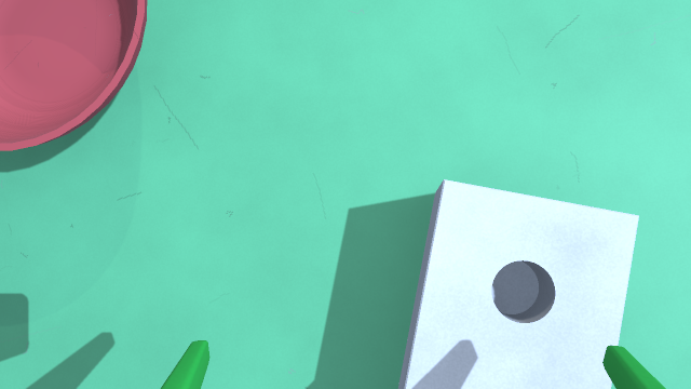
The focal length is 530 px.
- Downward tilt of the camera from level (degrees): 82 degrees
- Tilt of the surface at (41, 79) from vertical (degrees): 90 degrees
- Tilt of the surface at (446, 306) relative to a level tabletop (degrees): 0 degrees
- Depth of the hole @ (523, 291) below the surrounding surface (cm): 2.1 cm
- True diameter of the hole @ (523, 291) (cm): 2.0 cm
